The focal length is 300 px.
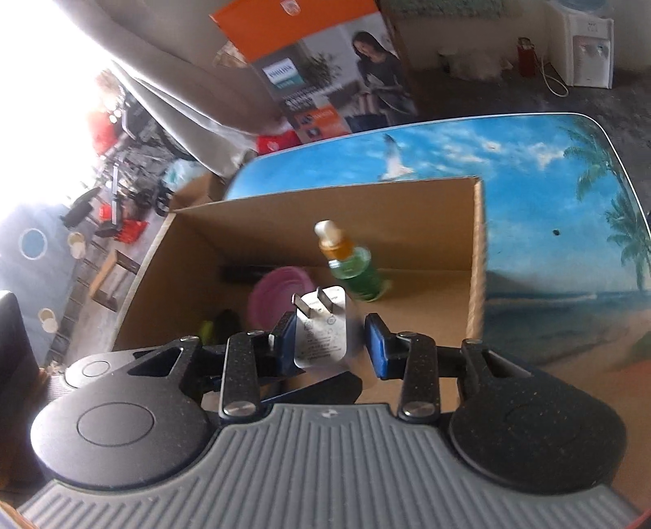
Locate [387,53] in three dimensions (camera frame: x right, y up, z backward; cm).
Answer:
(17.4, 58.2, -76.4)

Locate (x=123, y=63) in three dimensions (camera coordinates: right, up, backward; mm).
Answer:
(-806, 730, -827)

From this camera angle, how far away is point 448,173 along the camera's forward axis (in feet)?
1.094

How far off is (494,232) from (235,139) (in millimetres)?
1312

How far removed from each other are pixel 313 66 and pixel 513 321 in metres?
0.908

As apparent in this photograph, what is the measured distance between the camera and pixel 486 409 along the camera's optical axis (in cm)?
5.2

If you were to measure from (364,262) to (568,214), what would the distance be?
0.718 feet

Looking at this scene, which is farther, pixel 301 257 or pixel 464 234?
pixel 301 257

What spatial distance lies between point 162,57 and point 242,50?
0.451m

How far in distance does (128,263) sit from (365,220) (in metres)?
1.654

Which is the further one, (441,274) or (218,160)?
(218,160)

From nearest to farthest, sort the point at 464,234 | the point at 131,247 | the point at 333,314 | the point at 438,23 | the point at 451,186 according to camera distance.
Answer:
the point at 333,314
the point at 451,186
the point at 464,234
the point at 438,23
the point at 131,247

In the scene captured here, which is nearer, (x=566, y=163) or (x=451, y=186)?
(x=451, y=186)

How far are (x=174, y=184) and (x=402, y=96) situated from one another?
1311 mm

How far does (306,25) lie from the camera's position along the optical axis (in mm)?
707

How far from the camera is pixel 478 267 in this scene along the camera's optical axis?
0.144 metres

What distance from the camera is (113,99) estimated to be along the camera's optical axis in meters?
1.595

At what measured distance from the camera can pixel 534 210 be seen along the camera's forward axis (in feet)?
0.851

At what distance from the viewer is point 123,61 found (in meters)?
0.822

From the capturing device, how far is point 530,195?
0.883ft

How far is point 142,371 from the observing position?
0.068 metres

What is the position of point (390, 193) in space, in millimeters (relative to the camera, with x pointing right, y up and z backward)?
(43, 38, -207)

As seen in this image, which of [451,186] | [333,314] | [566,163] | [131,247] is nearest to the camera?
[333,314]
